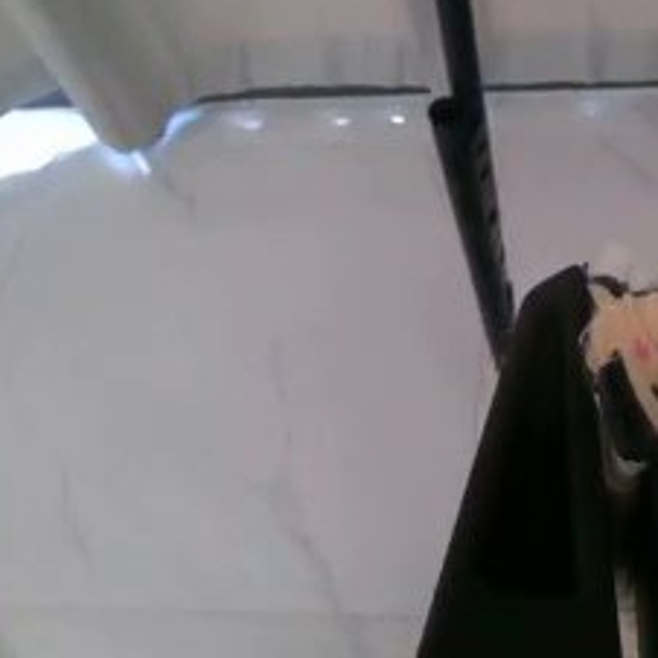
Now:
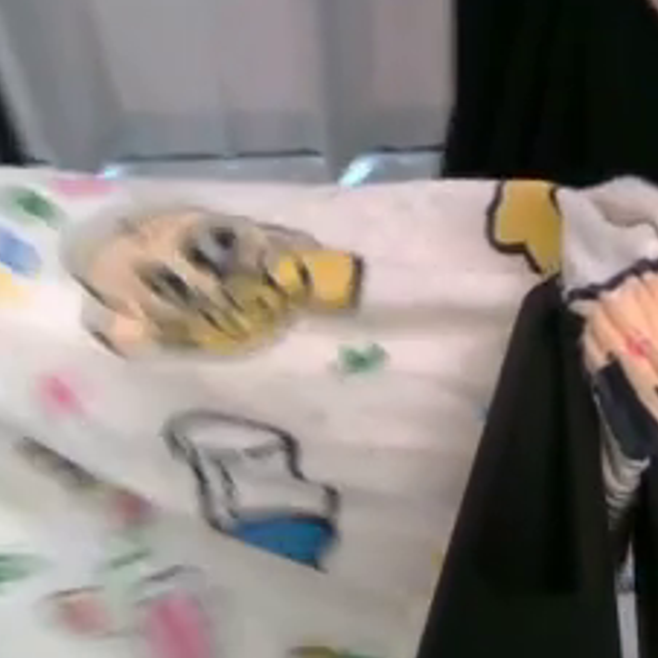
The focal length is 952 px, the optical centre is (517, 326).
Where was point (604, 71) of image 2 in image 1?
out of view
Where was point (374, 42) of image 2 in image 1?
out of view
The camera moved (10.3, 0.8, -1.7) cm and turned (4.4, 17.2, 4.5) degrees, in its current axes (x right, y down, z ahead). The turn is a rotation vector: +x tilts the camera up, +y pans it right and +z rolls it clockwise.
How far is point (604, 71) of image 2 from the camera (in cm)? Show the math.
Same point in image 1: out of view, so can't triangulate
Depth ≈ 58.9 cm
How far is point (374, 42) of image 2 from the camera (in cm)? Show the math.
Same point in image 1: out of view, so can't triangulate
Depth ≈ 148.3 cm
